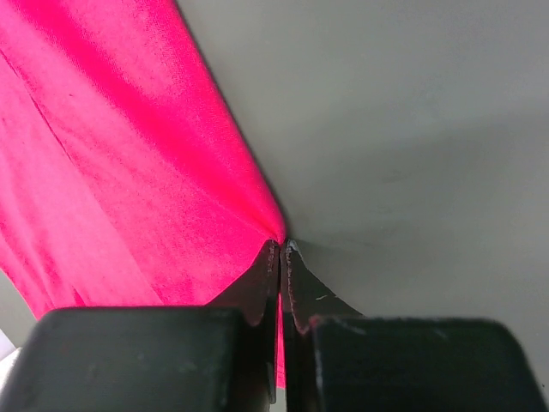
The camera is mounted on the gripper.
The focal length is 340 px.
[request] How much farther away does point column 59, row 221 sit than point column 407, row 242? A rough figure will do.
[reply] 116 millimeters
[request] Work out how far point column 306, row 120 is from the camera's viewpoint. A rough figure will do.
[reply] 118 millimeters
[request] How much farther into the scene does point column 103, row 155 lie than point column 321, row 85? A rough figure will do.
[reply] 66 millimeters
[request] Let me know the depth of point column 70, row 135. A rough figure will do.
[reply] 180 millimeters
